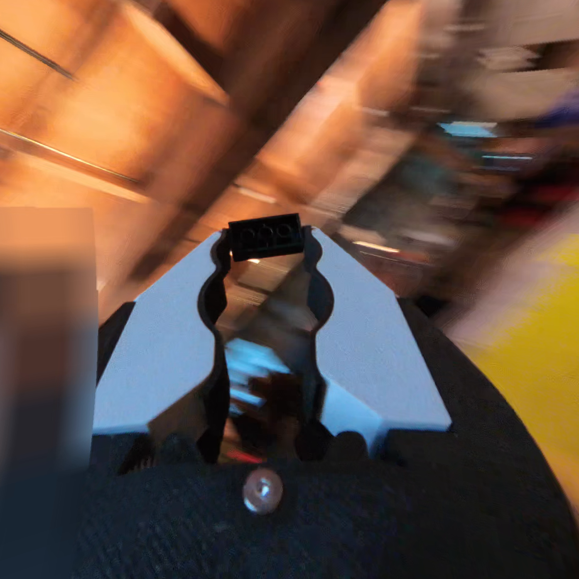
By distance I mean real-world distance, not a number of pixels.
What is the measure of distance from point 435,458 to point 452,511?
1.0 cm

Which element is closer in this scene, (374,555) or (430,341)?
(374,555)

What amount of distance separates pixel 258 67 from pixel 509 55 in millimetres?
3434

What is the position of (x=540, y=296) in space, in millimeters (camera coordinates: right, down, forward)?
(145, 1, 209)

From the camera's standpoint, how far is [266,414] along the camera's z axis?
3281 millimetres

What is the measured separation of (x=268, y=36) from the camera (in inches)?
114.17

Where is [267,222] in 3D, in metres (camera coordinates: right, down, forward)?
(-0.011, -0.031, 0.146)

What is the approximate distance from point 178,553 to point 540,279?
63.6 cm

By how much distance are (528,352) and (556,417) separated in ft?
0.114

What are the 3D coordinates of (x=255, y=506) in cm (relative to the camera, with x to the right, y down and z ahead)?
(-0.6, 3.2, 5.5)

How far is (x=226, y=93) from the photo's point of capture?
302.5cm

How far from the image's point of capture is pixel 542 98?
3.819 meters

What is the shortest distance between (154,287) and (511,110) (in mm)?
5631

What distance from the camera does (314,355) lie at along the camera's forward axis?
8.0 cm

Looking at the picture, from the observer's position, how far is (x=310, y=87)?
341.4cm

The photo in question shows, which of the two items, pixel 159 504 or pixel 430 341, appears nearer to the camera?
pixel 159 504

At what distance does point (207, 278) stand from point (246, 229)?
0.049m

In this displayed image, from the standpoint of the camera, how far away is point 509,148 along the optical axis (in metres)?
3.296

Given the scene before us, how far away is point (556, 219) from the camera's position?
2.912 meters

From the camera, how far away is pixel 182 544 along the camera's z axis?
0.156ft
